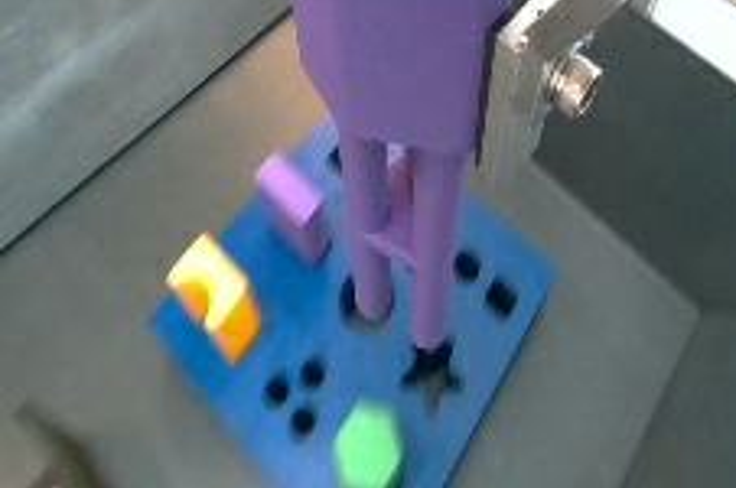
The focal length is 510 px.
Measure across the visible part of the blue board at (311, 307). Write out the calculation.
True size: about 22.4 cm
Endpoints: (226, 235), (466, 439)
Size in pixels = sqrt((466 - 226)^2 + (439 - 235)^2) = 315 px
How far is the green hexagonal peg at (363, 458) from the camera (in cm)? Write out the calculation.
True size: about 4.0 cm
Endpoints: (333, 458), (402, 458)
Size in pixels = 402 - 333 = 69 px
Distance from the camera = focal length * true size / size in pixels = 510 * 4.0 / 69 = 29.6 cm
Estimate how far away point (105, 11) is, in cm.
50.0
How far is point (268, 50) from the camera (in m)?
0.575
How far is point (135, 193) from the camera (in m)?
0.491
